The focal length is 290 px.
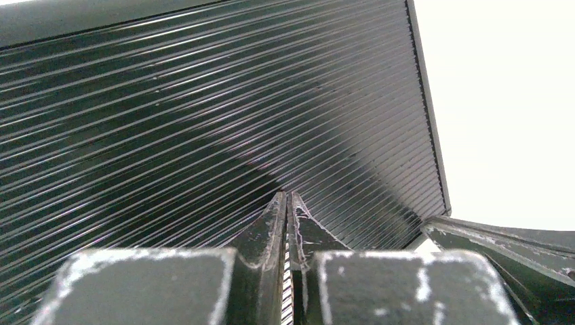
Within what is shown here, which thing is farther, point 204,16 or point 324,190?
point 324,190

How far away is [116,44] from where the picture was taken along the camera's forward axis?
107mm

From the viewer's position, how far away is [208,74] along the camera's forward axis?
0.13 m

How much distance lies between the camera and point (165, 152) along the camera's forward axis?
0.12m

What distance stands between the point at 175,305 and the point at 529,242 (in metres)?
0.21

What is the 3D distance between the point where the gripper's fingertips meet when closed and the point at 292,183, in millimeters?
10

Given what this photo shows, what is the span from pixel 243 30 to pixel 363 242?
0.14m

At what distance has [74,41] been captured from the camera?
10.1 cm

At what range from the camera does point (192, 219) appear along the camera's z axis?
0.13 metres

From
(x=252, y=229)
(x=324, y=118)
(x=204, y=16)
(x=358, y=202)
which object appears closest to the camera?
(x=252, y=229)

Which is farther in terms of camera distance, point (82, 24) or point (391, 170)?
point (391, 170)

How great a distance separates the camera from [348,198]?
0.576 ft

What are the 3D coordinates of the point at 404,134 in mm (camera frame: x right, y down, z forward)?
(78, -20, 196)

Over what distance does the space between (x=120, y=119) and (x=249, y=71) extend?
0.190 feet

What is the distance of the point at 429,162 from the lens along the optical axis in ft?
0.70

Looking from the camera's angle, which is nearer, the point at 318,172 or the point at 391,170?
the point at 318,172

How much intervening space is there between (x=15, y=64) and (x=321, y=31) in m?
0.13

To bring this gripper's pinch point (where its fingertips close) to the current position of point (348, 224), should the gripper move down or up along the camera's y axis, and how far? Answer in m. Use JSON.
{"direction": "down", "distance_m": 0.020}

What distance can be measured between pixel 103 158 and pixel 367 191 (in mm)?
143

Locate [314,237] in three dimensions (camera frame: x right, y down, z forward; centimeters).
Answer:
(0.8, 2.2, 8.7)

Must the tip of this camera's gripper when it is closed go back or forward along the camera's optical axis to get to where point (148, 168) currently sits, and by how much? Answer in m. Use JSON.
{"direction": "back", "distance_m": 0.029}

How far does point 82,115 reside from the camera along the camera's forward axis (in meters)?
0.10

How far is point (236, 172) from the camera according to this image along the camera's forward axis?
0.14 metres

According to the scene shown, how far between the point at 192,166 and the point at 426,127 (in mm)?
164

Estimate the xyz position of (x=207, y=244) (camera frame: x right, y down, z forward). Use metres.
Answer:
(-0.038, 0.038, 0.138)

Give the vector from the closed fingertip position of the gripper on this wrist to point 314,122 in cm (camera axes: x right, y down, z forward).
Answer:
(1.5, -4.0, 0.8)

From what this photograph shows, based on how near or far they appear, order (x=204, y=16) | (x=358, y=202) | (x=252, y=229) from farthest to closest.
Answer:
(x=358, y=202) > (x=204, y=16) > (x=252, y=229)
